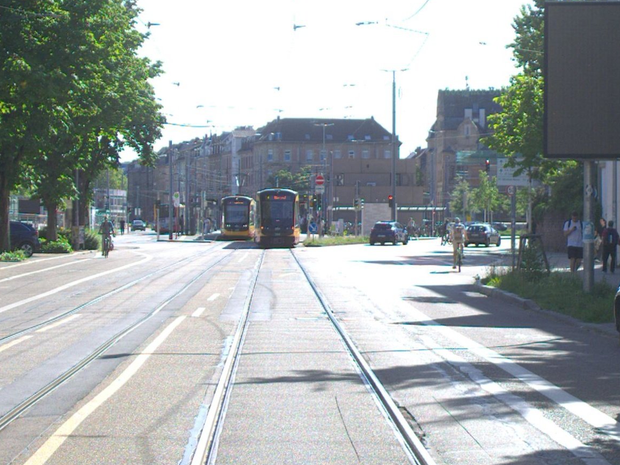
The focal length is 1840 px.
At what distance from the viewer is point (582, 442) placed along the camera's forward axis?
1233cm

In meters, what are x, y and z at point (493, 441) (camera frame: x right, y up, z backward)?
(1.26, -1.43, -12.67)

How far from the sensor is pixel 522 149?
5120 centimetres

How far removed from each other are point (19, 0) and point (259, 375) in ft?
118

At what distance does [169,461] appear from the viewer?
11.5 m

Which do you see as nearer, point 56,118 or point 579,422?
point 579,422

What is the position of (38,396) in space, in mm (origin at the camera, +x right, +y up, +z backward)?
(-2327, -1392, -15765)

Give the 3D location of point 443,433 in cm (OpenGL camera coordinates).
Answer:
(96, -143, -1314)

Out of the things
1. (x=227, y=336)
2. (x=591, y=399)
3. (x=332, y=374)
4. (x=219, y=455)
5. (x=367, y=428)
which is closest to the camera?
(x=219, y=455)

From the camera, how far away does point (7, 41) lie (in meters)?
52.8

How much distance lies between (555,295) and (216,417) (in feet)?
72.8

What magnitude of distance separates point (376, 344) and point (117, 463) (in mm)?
10893

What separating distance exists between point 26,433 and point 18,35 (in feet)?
134

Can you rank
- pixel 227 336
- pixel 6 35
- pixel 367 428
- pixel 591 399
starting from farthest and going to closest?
pixel 6 35 → pixel 227 336 → pixel 591 399 → pixel 367 428

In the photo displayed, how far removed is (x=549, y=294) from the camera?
118ft

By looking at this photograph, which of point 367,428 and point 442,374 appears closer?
point 367,428

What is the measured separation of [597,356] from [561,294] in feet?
50.6

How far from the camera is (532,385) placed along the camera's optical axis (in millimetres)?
16502

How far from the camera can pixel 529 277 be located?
4046cm

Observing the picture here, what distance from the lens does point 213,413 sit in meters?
14.7

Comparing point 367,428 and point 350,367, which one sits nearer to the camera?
point 367,428

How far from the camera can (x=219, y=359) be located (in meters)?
20.0

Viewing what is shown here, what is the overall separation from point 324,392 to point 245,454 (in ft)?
13.8
